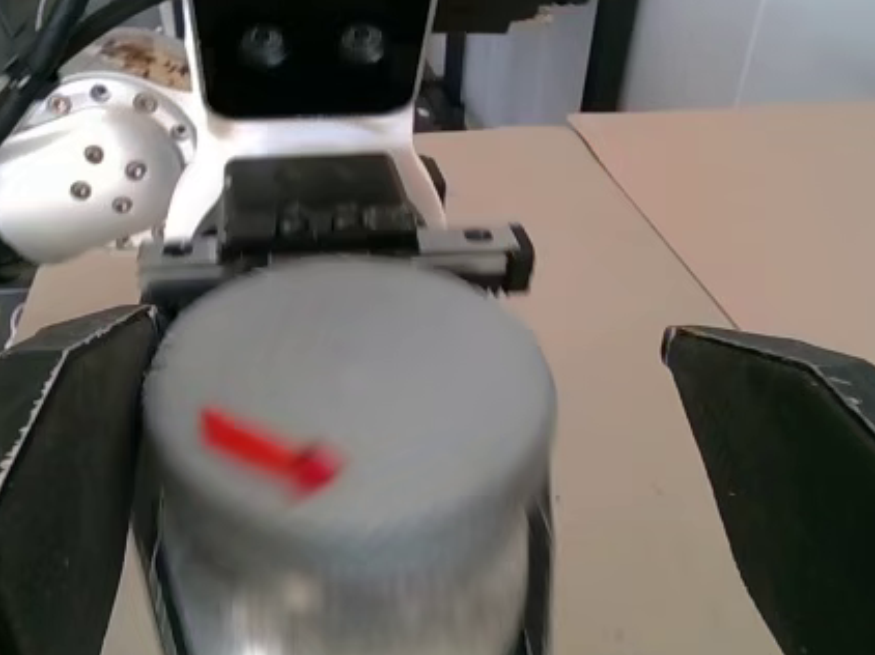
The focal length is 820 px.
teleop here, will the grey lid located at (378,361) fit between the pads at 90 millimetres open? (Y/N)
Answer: Y
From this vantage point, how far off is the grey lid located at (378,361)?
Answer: Measured from the camera, the grey lid located at (378,361) is 98 millimetres away.
